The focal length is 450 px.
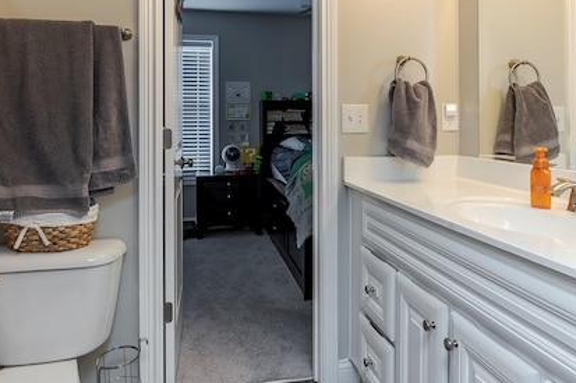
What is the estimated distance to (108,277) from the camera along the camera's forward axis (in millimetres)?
1543

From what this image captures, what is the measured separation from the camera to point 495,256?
0.97m

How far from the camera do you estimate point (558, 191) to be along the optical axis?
128 centimetres

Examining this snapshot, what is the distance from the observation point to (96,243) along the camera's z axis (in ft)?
5.29

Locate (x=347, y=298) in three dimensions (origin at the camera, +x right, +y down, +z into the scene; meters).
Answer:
(0.25, 0.44, 1.93)

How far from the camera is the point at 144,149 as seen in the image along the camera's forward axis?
1.65 meters

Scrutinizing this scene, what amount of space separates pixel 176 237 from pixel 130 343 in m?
0.46

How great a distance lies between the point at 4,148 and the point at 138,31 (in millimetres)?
599

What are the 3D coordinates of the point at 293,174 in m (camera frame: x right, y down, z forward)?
(0.04, -0.12, 3.03)

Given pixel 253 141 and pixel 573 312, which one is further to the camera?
pixel 253 141

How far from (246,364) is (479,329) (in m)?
1.33

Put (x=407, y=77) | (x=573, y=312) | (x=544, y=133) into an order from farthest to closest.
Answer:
(x=407, y=77)
(x=544, y=133)
(x=573, y=312)

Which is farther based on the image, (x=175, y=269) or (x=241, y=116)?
(x=241, y=116)

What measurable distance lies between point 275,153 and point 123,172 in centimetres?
283

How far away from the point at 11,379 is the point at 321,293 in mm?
1106

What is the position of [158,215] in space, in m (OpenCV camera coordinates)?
(-0.49, 0.09, 1.72)

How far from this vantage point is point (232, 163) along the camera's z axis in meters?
4.79

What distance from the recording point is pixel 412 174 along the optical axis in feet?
6.27

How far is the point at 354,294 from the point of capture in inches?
73.2

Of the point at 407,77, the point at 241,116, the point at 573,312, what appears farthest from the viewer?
the point at 241,116

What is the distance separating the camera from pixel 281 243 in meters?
3.78

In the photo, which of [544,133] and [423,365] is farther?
[544,133]

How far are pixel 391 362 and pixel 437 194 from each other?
57 cm
